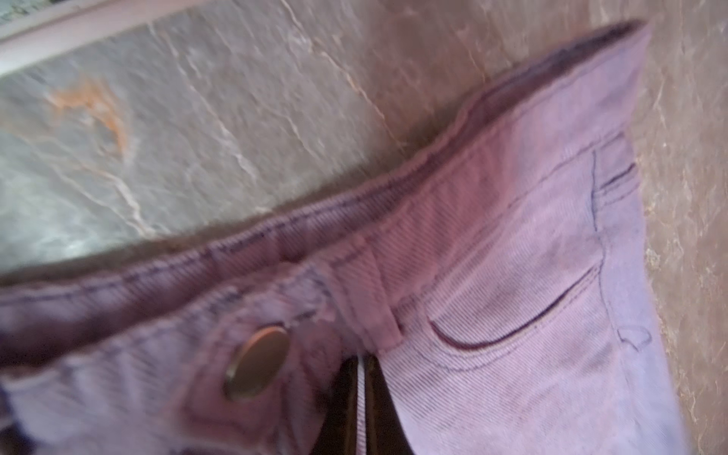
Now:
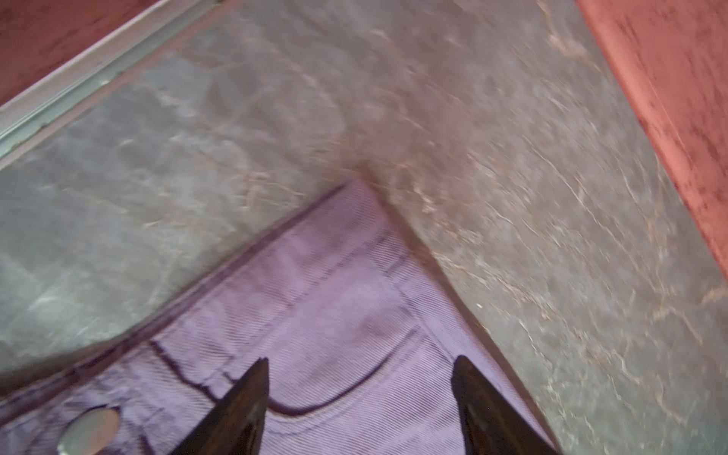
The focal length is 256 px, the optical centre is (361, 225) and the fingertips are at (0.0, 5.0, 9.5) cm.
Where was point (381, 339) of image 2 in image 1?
[567, 273]
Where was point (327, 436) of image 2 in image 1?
[490, 378]
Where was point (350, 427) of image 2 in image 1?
[510, 370]
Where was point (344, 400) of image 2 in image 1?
[516, 338]
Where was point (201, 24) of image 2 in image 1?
out of view
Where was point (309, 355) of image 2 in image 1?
[489, 280]
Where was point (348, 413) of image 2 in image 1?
[514, 353]
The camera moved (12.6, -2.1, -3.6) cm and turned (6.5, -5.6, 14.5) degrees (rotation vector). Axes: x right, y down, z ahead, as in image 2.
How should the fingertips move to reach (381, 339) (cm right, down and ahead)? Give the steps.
Match in image 1: (567, 273)
Lens distortion: small
With the camera's turn undone = (567, 273) rotated by (-6.5, 5.6, -14.5) degrees = (626, 246)
Disparity in x = 626 − 381 = 245 px
Pixels from centre = 626 − 361 = 265 px
Depth = (focal length × move right − pixels from centre × move ahead) ÷ disparity = (256 × 12.6 − 265 × (-3.6)) ÷ 245 = (3225.6 − (-954)) ÷ 245 = 4179.6 ÷ 245 = 17.1 cm
Right of the camera ≈ 1.3 cm
Down from the camera ≈ 7.2 cm
From the fingertips = (right, down, depth) − fingertips = (1.3, 7.2, 17.1) − (0.0, 5.0, 9.5) = (1.3, 2.2, 7.6) cm
Between the fingers? no
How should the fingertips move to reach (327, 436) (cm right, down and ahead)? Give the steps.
Match in image 1: (490, 378)
Lens distortion: small
With the camera's turn undone = (490, 378) rotated by (-6.5, 5.6, -14.5) degrees = (578, 385)
Disparity in x = 578 − 327 = 251 px
Pixels from centre = 578 − 361 = 217 px
Depth = (focal length × move right − pixels from centre × move ahead) ÷ disparity = (256 × 12.6 − 217 × (-3.6)) ÷ 251 = (3225.6 − (-781.2)) ÷ 251 = 4006.8 ÷ 251 = 16.0 cm
Right of the camera ≈ -2.1 cm
Down from the camera ≈ 12.4 cm
From the fingertips = (right, down, depth) − fingertips = (-2.1, 12.4, 16.0) − (0.0, 5.0, 9.5) = (-2.1, 7.4, 6.5) cm
Between the fingers? no
